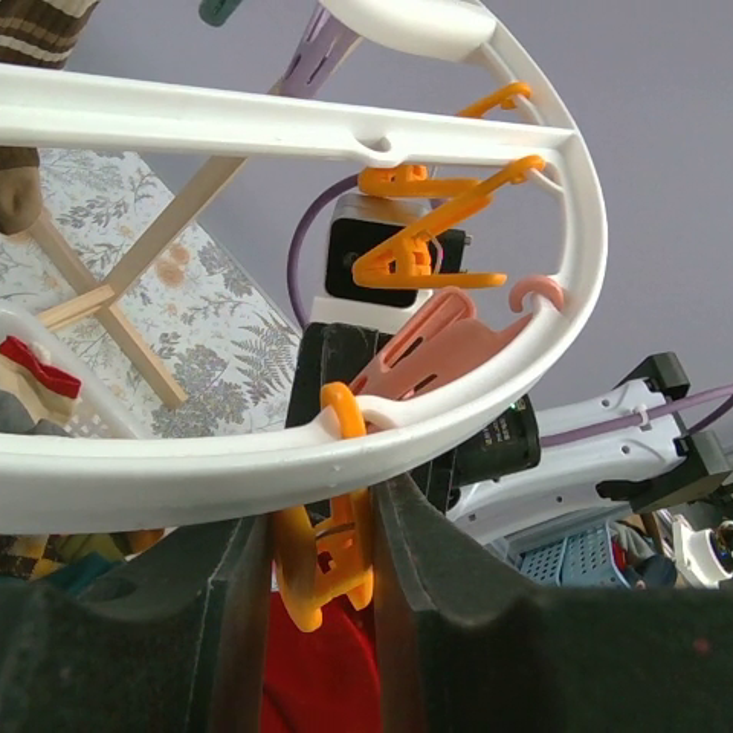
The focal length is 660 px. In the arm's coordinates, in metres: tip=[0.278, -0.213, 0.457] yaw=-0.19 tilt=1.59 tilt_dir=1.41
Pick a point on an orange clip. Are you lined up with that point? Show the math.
Orange clip: at (310, 584)
Going straight down, the gripper lands at: (325, 456)
Gap right in the picture ≈ -0.008 m
Gap up in the picture ≈ -0.034 m
Picture right, in the arm's axes = (cos(yaw), sin(yaw)) = (cos(-0.19), sin(-0.19)) = (0.982, -0.189)
Picture up, in the arm's axes = (-sin(yaw), cos(yaw)) = (0.189, 0.982)
Move = gap right · picture right + gap up · picture up = -0.008 · (0.982, -0.189) + (-0.034) · (0.189, 0.982) = (-0.014, -0.032) m
Target = tip + move = (0.278, -0.213) + (-0.014, -0.032) = (0.264, -0.245) m
Distance to move = √((-0.014)² + (-0.032)²) = 0.035 m
Lined up (within 0.02 m)? 0.035 ≥ 0.02, so no
